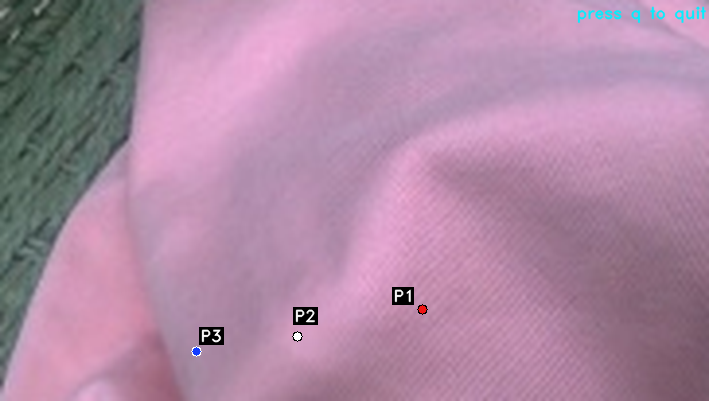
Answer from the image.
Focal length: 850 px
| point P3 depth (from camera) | 11.9 cm |
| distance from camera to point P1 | 11.0 cm |
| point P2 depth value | 10.8 cm |
